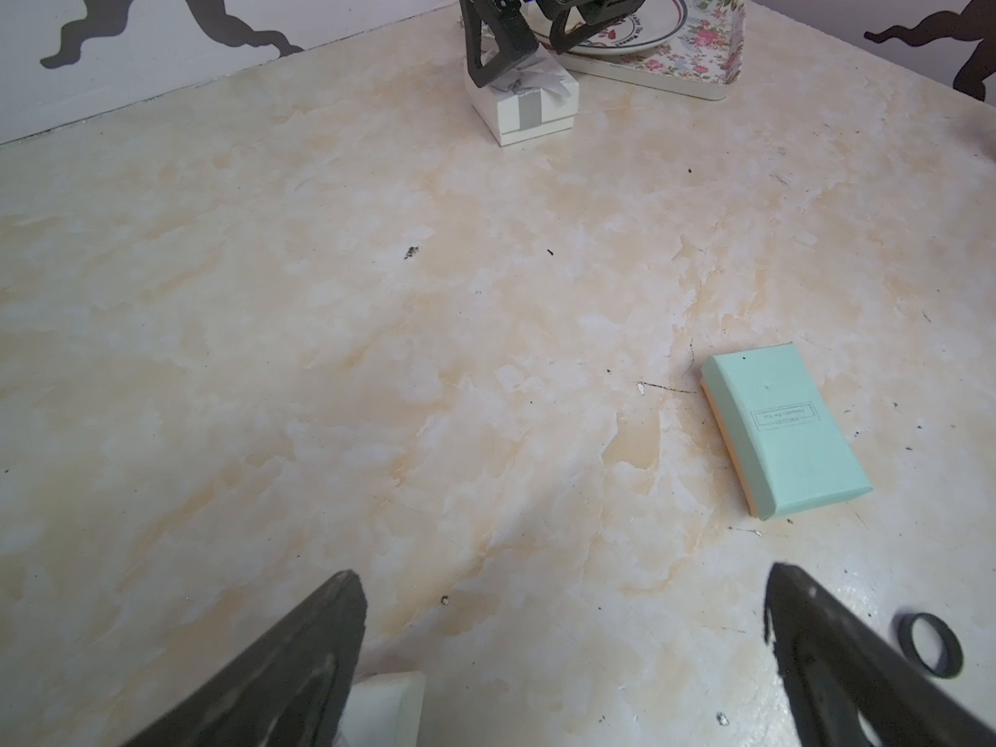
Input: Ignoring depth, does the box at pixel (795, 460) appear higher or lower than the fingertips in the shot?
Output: Higher
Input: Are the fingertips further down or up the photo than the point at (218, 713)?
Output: Up
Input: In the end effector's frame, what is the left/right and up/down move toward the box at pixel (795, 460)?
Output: Right by 11.2 cm; down by 4.4 cm
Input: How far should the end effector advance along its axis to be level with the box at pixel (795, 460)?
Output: 9.5 cm
